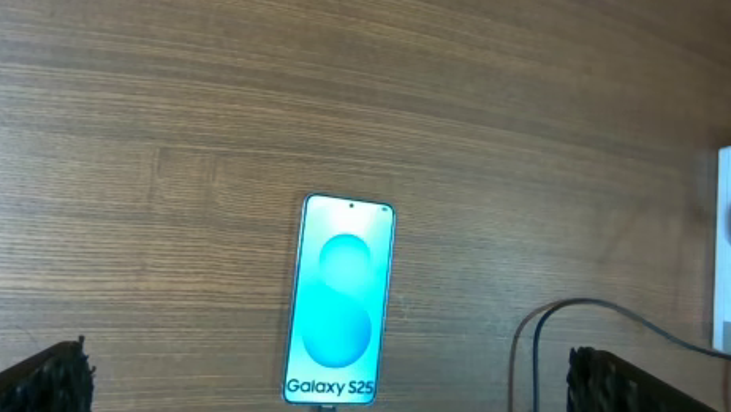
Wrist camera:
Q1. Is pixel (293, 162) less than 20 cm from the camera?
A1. no

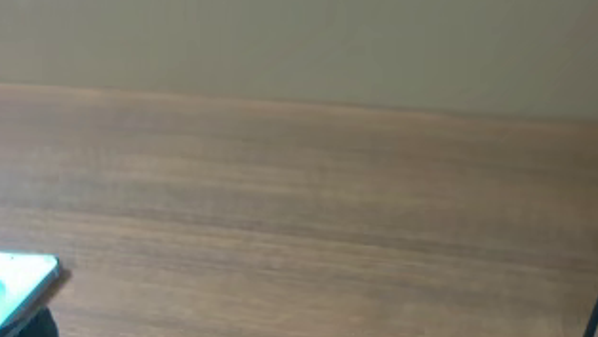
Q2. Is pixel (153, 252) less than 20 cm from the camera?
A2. no

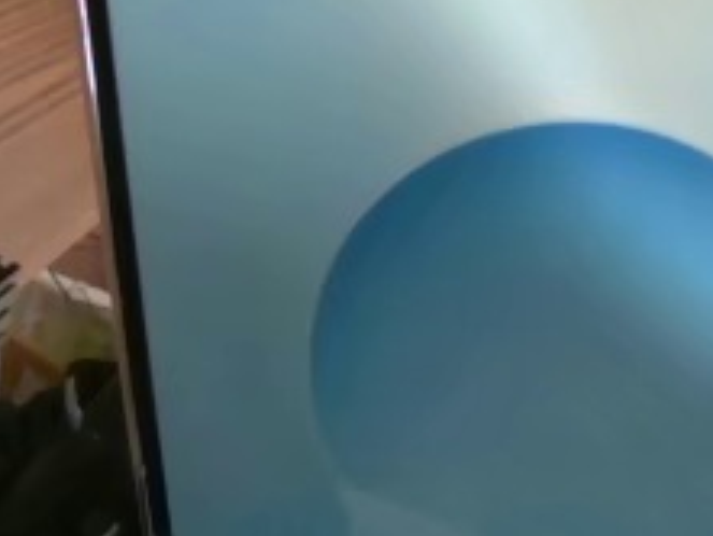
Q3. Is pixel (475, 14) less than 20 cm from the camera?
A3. yes

